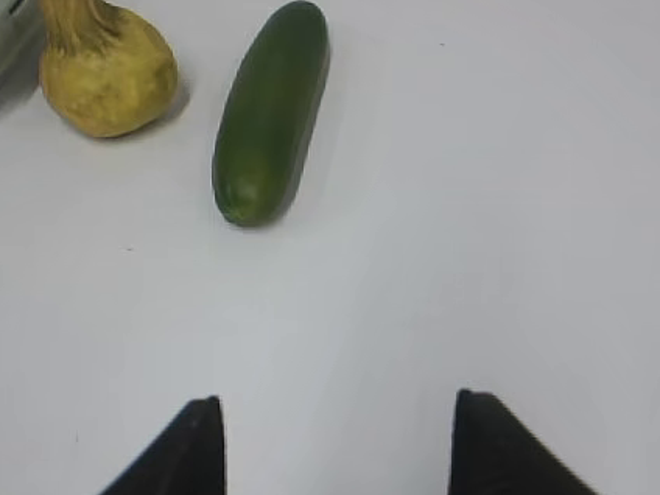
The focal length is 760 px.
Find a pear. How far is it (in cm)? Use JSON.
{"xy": [109, 64], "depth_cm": 40.6}
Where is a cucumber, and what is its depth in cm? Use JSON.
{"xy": [271, 108], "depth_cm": 41.5}
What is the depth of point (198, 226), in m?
0.416
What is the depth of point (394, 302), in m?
0.396
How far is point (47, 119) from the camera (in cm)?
45.4
